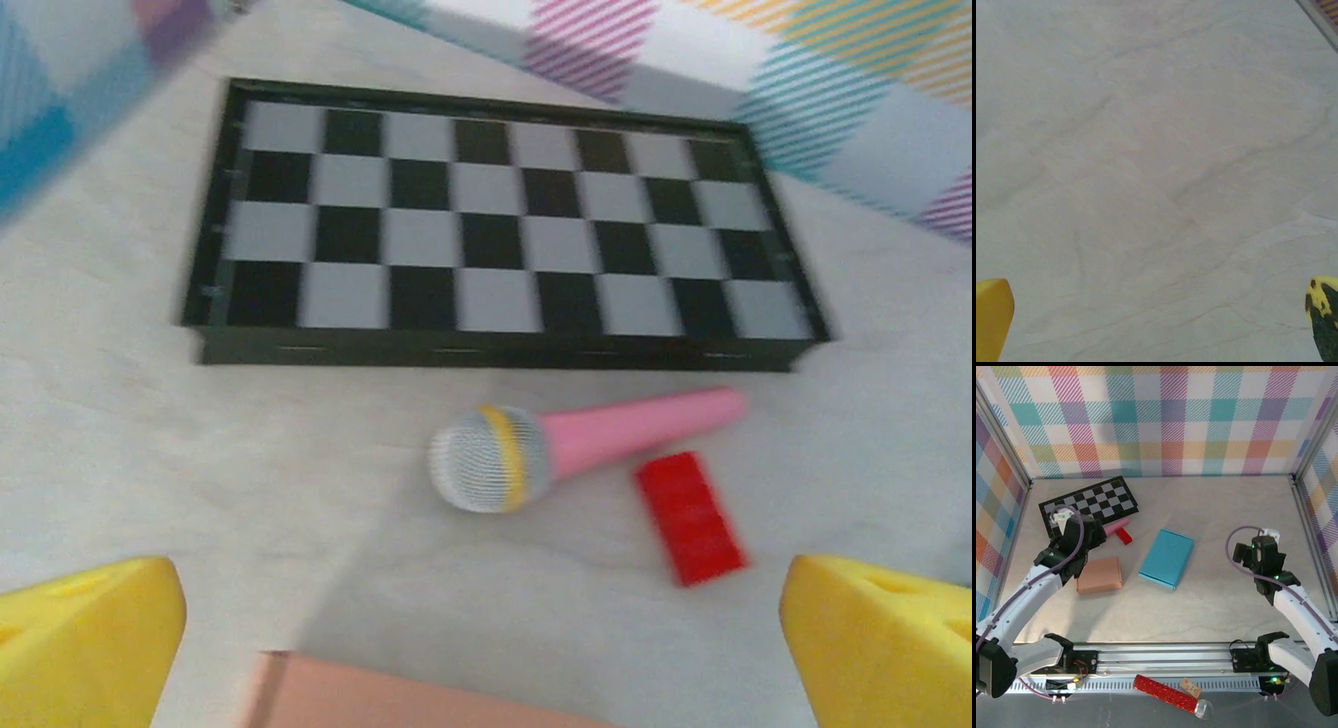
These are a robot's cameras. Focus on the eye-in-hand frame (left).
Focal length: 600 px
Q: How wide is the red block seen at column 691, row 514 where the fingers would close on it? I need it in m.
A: 0.033 metres.
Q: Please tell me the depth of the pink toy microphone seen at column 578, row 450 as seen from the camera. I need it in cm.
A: 29.1 centimetres.
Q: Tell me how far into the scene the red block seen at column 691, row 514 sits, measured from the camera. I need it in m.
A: 0.298 metres.
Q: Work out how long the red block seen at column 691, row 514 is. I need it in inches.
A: 2.5 inches.
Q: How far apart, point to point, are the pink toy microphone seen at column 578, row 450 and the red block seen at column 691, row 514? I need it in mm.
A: 68 millimetres.
